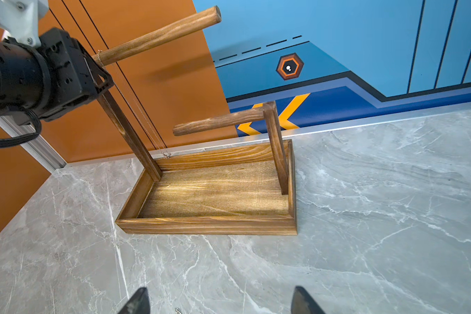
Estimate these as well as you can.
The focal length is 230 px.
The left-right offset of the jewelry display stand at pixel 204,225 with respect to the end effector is 2.7 centimeters left.
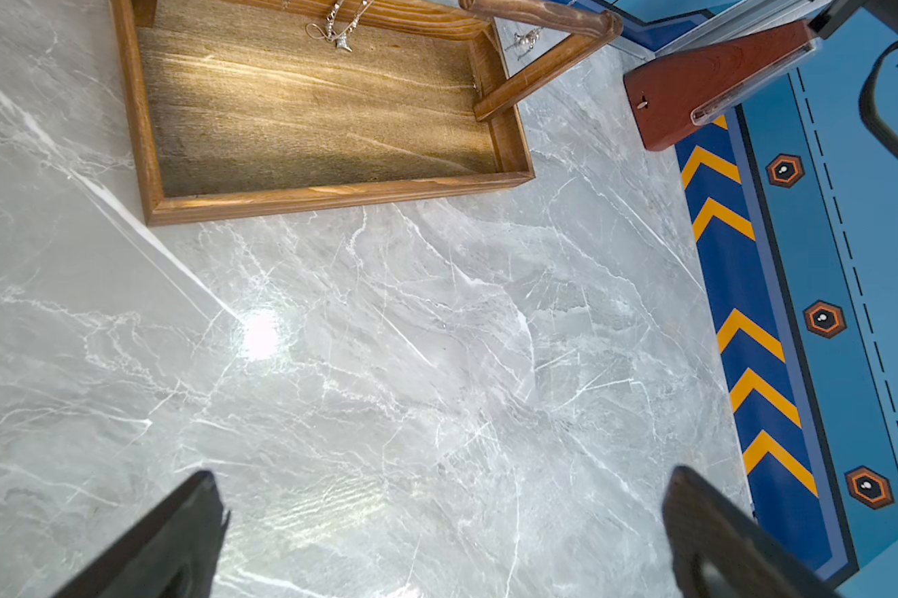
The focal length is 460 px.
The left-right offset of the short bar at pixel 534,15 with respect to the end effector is 5.4 centimeters right.
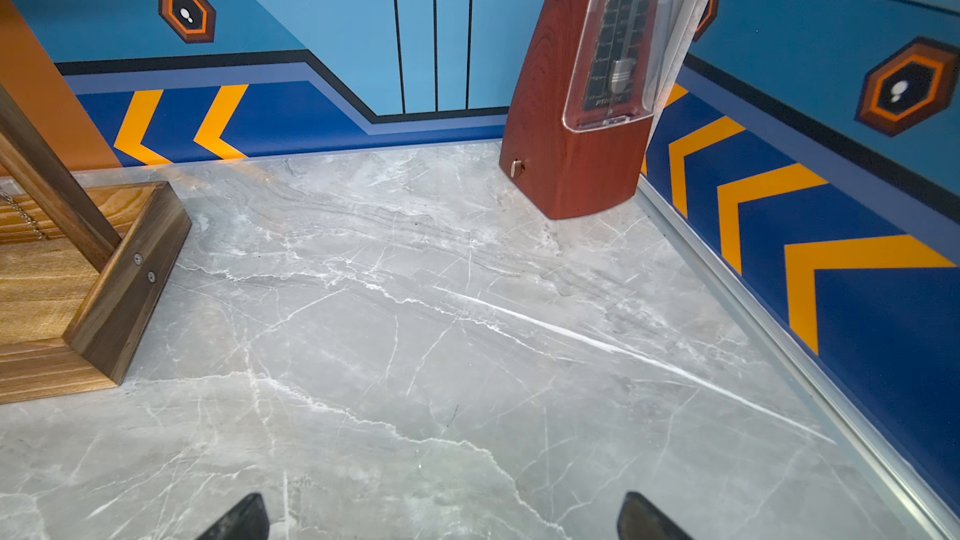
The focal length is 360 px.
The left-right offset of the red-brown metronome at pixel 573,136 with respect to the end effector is 9.4 centimeters right.
